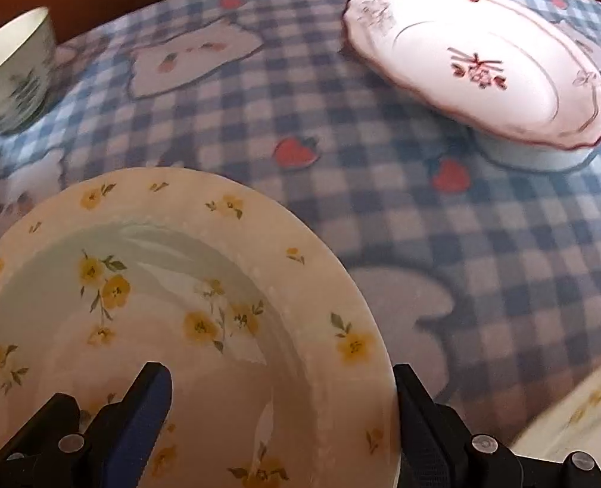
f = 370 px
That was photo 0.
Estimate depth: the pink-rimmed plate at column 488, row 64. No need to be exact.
20 cm
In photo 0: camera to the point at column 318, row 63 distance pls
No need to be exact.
22 cm
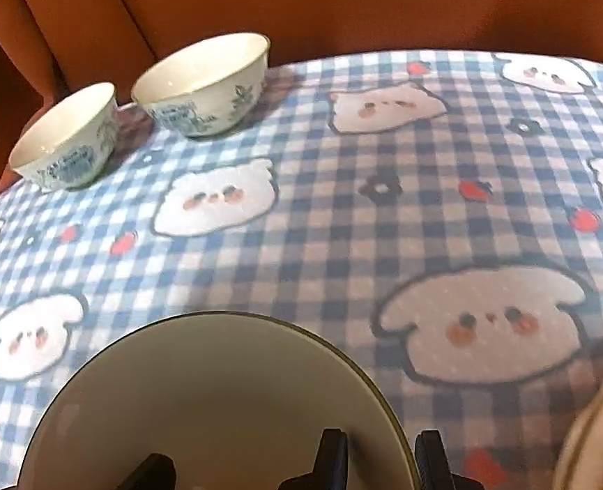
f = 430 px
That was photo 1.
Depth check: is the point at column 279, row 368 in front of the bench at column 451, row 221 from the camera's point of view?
Yes
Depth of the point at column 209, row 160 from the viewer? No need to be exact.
37 cm
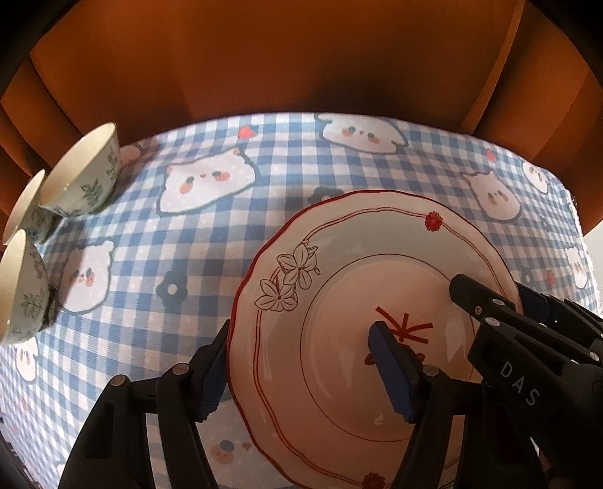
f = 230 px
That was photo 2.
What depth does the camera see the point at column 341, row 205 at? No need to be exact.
13 cm
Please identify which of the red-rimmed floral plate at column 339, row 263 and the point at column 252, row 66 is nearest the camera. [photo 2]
The red-rimmed floral plate at column 339, row 263
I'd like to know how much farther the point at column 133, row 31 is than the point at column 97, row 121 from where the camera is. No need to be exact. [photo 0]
5 cm
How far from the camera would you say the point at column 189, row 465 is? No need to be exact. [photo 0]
12 cm
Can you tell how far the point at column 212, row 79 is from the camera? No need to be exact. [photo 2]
19 cm
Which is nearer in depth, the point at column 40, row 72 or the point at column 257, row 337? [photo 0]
The point at column 257, row 337
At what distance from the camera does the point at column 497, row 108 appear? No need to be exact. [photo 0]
18 cm
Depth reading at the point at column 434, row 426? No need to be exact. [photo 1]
18 cm
